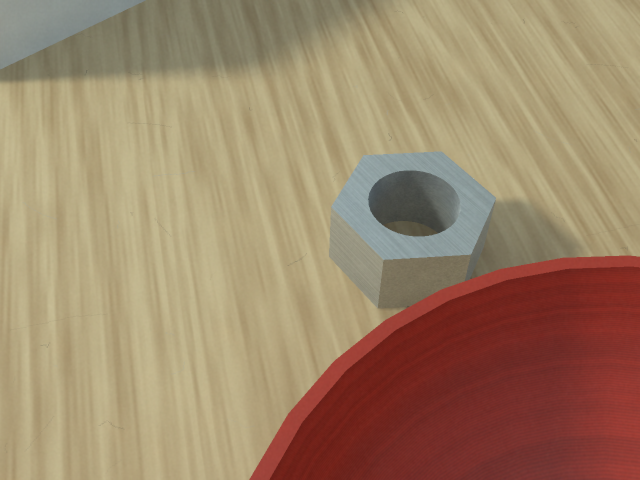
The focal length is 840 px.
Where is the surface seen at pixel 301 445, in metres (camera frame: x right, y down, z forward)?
(-0.003, 0.036, 0.148)

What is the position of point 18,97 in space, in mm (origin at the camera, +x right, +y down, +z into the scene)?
(-101, -48, 279)

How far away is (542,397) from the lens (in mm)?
183

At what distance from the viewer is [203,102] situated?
280 millimetres

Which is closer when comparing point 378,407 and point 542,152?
point 378,407

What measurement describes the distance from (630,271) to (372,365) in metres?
0.058

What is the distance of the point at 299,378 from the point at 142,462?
1.68 inches

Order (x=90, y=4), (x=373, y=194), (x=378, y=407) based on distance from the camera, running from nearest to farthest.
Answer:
(x=378, y=407)
(x=373, y=194)
(x=90, y=4)

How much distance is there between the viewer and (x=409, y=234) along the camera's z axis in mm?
242

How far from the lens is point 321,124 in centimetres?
27.3

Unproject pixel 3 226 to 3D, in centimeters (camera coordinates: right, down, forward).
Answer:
(-9.1, -0.4, 24.1)

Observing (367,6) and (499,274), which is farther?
(367,6)

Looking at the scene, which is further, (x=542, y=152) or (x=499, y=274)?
(x=542, y=152)

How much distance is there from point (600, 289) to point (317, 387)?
66mm

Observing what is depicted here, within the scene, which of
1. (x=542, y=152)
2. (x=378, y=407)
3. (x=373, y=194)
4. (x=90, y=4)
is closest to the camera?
(x=378, y=407)

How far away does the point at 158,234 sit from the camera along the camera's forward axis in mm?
240

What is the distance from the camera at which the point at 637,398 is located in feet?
0.603

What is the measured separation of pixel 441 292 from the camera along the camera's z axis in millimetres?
167

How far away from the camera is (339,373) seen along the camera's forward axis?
153 millimetres

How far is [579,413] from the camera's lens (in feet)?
0.603

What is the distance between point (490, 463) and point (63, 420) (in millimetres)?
100

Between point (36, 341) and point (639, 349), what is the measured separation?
5.74 inches

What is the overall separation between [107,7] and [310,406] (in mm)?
211
